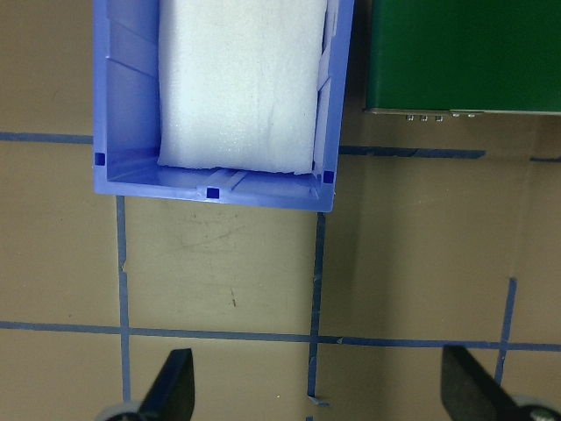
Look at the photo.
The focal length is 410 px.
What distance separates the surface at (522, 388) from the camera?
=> 20.7 inches
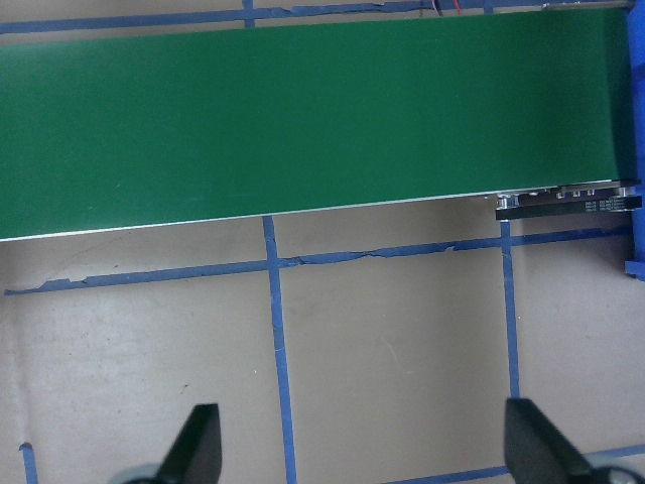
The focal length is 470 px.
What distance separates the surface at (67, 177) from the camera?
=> 14.5 inches
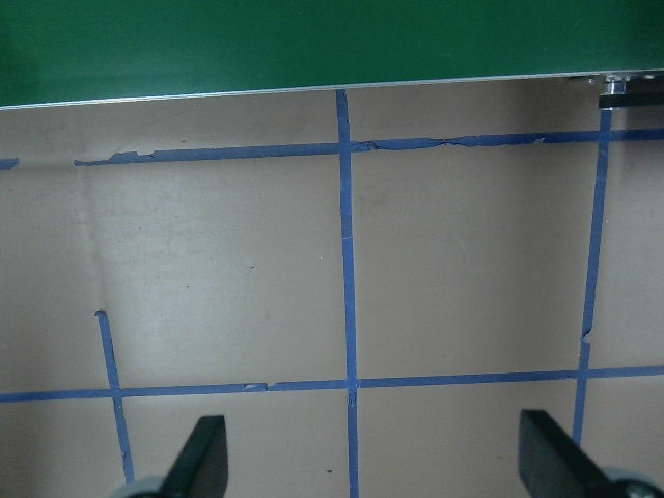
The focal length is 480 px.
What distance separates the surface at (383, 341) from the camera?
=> 19.2 inches
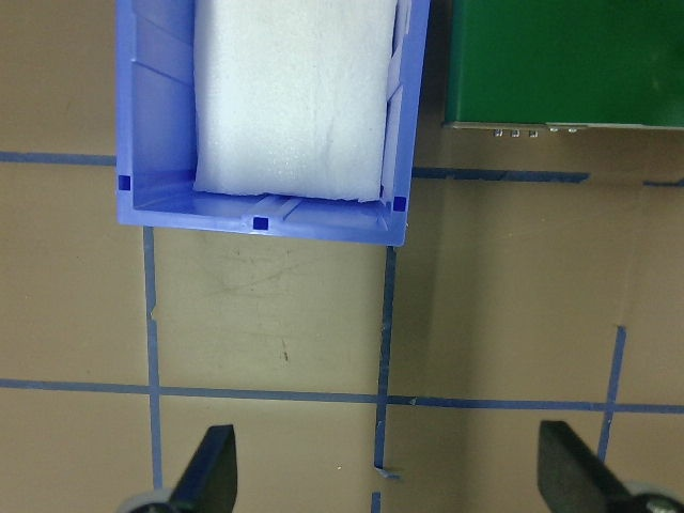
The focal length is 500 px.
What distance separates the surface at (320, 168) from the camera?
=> 17.2 inches
